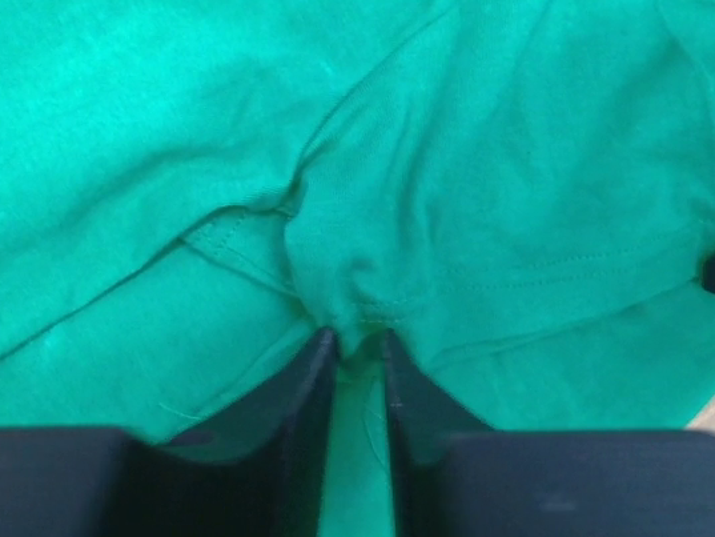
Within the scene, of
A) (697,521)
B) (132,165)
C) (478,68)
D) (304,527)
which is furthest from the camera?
(478,68)

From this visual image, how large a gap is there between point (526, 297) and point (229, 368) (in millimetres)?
95

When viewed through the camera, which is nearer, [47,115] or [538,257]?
[47,115]

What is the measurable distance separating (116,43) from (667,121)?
0.582 ft

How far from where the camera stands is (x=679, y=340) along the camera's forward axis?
0.187 metres

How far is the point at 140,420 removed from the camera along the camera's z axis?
0.482ft

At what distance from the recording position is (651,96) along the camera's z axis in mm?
178

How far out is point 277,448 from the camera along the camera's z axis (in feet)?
0.229

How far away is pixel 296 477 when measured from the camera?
0.078 meters

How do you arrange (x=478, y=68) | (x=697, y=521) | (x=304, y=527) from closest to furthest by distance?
(x=697, y=521), (x=304, y=527), (x=478, y=68)

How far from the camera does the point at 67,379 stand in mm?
142

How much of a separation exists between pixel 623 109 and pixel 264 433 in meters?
0.167

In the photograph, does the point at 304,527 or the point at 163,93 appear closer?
the point at 304,527

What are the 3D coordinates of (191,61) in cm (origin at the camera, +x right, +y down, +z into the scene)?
(-4.6, -5.7, 14.5)

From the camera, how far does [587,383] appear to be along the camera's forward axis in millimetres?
179

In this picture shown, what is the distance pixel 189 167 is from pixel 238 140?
15 mm

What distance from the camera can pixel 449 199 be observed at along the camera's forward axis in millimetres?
162

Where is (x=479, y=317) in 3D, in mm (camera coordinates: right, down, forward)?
(39, 16, 163)

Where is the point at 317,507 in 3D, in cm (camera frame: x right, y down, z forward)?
(-0.8, 4.8, 10.5)

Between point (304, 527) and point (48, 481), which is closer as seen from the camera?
point (48, 481)

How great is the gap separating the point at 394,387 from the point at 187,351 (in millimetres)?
76

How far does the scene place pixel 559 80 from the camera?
0.173 m
